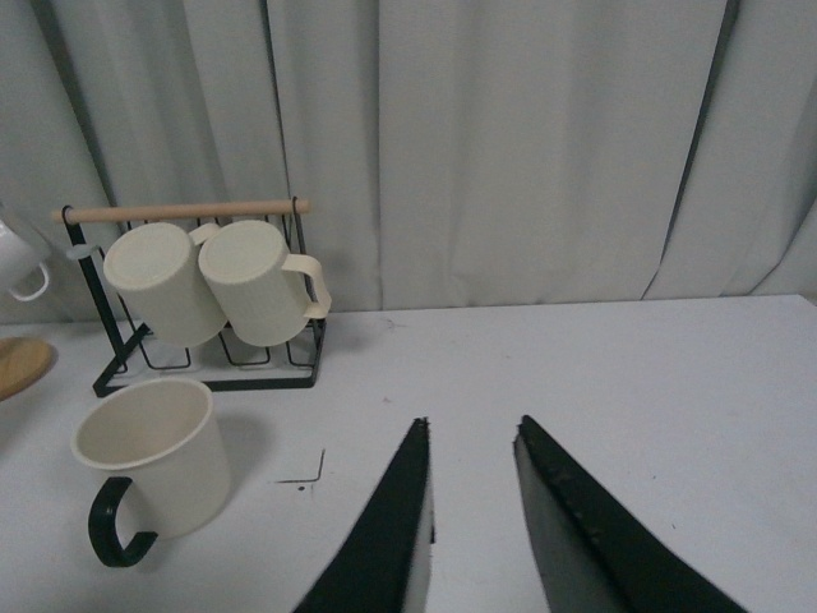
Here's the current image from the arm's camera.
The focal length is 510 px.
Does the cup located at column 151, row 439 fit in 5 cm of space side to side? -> No.
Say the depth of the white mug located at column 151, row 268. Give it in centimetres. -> 42.1 cm.
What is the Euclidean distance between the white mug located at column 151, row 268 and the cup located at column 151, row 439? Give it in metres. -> 0.140 m.
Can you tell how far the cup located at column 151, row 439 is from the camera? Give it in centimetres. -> 40.5 cm.
